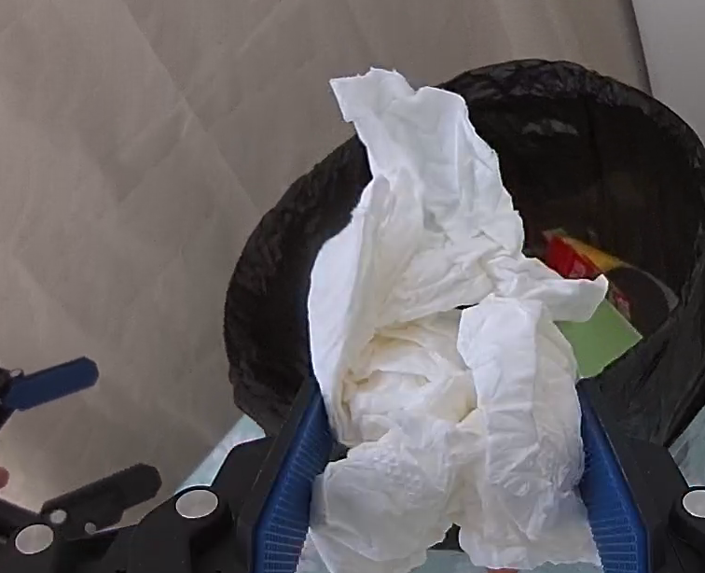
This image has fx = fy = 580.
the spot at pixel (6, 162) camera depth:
19 in
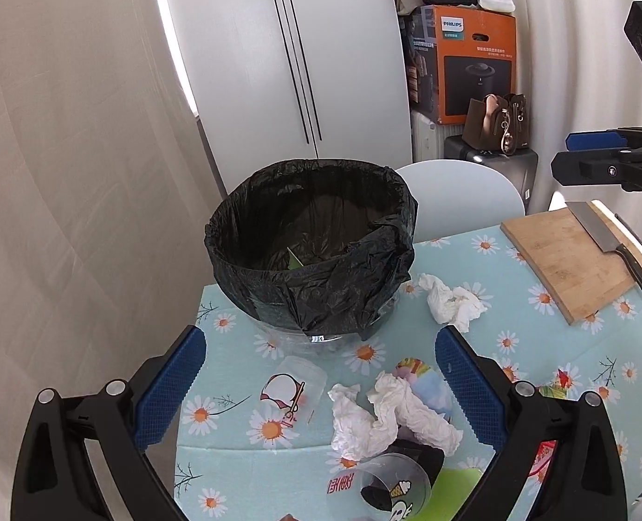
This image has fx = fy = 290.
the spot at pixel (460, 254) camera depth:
18 in
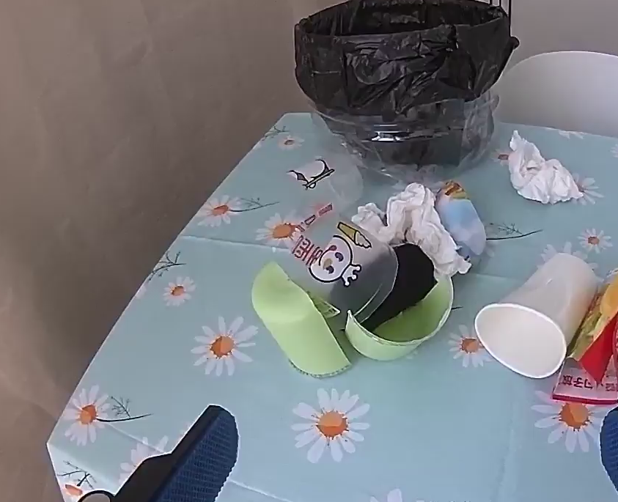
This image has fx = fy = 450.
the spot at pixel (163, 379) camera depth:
15 in
